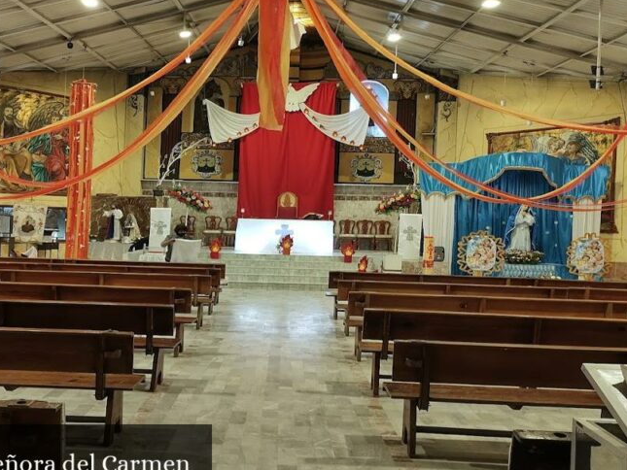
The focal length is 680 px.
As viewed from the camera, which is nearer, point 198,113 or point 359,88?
point 359,88

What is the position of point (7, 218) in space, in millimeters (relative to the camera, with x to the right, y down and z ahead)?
(-6519, -358, 13884)

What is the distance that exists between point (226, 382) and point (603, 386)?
11.4 feet

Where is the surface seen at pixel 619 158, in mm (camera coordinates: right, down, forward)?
(6771, -1708, 15881)

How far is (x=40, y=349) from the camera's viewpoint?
2987 mm

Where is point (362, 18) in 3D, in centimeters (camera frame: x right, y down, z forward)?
(114, -516, 1630)

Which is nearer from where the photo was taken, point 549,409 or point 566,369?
point 566,369

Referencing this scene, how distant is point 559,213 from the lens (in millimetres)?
14118

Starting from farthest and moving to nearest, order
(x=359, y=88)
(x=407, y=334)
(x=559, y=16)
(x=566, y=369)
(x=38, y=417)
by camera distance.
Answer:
(x=559, y=16), (x=359, y=88), (x=407, y=334), (x=566, y=369), (x=38, y=417)

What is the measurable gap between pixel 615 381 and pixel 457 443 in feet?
7.02

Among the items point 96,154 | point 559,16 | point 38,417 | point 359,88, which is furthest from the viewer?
point 96,154

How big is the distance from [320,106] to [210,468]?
55.5ft

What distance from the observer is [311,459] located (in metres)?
3.26

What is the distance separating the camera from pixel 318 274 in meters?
14.1

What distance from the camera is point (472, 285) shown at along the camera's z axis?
7.78 meters

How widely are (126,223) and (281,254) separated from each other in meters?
4.09

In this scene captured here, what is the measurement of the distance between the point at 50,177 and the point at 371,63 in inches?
377

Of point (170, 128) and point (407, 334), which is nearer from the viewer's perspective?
point (407, 334)

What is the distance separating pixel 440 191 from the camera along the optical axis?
12831 millimetres

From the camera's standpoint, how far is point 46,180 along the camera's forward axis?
55.9ft

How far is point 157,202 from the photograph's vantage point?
16688 mm

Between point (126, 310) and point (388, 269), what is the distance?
36.9 feet

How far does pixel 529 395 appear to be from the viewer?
3.44 metres
